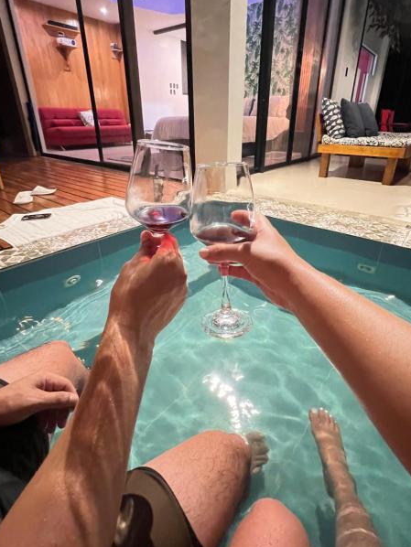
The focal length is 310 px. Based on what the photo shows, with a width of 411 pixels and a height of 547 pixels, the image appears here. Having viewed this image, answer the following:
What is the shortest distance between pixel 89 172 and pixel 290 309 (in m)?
4.65

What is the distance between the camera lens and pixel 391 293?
1.91 metres

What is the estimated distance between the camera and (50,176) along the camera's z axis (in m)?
4.30

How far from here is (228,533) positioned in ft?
3.15

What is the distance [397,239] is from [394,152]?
7.14ft

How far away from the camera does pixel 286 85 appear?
15.0ft

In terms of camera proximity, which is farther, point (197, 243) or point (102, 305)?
point (197, 243)

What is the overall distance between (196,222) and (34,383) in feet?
1.84

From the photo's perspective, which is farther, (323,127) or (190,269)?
(323,127)

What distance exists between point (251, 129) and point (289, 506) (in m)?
4.90

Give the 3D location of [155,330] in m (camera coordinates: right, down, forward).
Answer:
(-0.09, 0.10, 0.57)

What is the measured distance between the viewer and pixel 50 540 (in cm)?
36

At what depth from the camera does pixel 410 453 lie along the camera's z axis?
41cm

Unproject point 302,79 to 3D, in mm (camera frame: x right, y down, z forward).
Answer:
(1599, -3214, 4848)

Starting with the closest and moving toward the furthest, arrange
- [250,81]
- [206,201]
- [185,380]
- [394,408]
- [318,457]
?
[394,408] → [206,201] → [318,457] → [185,380] → [250,81]

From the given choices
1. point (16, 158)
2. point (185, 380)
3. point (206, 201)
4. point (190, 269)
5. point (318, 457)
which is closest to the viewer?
point (206, 201)

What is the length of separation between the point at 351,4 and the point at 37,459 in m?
7.87

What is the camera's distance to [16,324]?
67.1 inches

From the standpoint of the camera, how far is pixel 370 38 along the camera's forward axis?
703 centimetres

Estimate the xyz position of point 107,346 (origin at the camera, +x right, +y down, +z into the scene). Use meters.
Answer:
(-0.15, 0.11, 0.48)

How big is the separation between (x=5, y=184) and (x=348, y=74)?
266 inches

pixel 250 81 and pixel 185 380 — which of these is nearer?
pixel 185 380

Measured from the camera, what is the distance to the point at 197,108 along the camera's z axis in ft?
11.2
